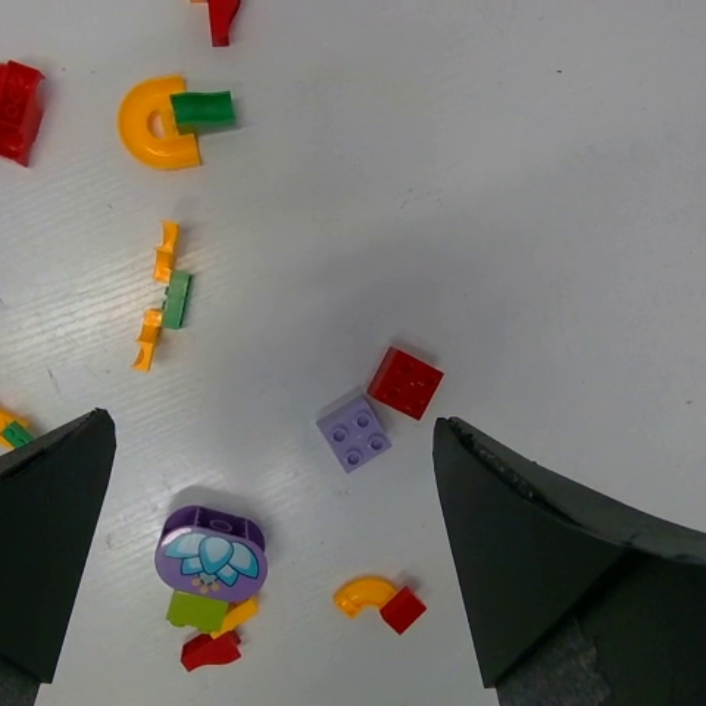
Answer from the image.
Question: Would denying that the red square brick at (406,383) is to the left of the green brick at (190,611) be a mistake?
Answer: no

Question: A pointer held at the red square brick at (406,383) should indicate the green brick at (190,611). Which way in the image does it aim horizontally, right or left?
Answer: left

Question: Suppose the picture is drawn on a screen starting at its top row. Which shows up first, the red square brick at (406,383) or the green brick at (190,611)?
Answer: the red square brick

